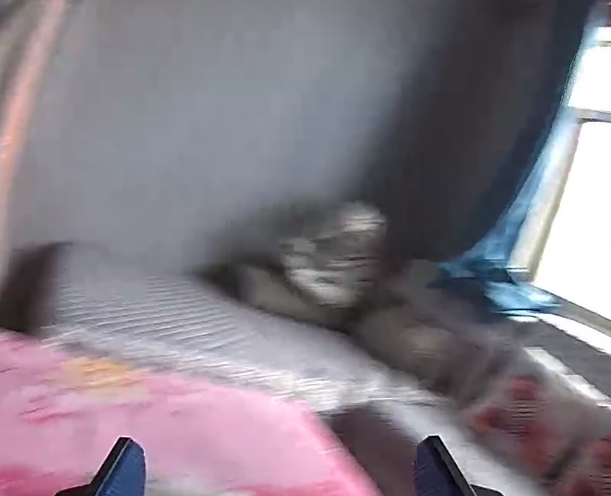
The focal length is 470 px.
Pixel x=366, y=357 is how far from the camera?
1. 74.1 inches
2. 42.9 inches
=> 1
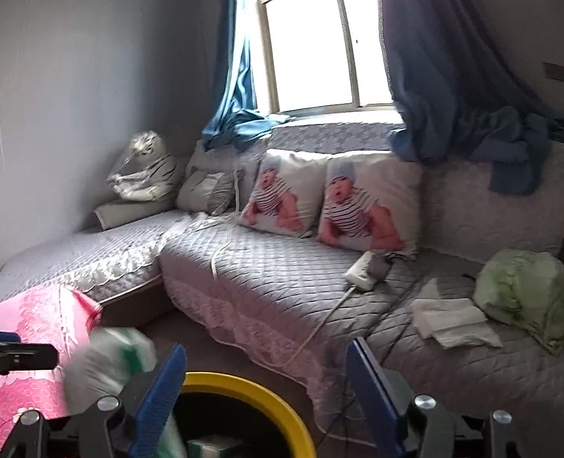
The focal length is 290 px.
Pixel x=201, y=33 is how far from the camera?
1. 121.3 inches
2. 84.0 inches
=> 2
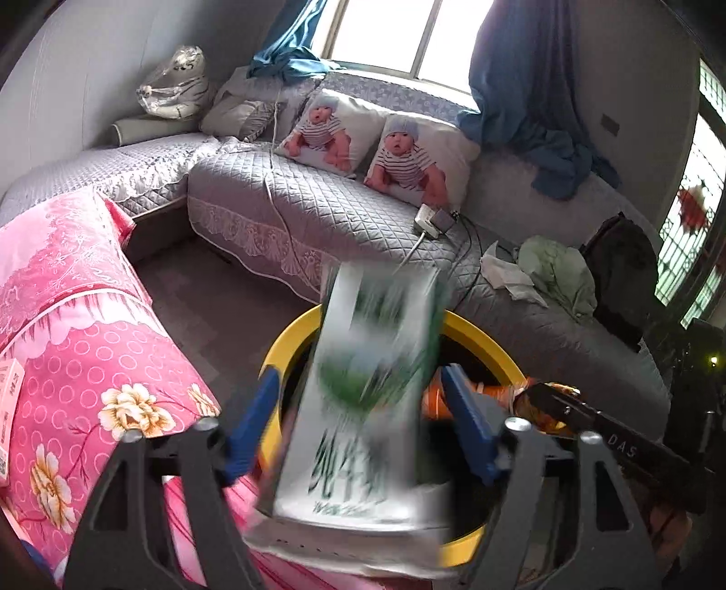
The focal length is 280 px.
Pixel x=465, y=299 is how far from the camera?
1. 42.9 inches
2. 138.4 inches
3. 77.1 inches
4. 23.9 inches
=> 4
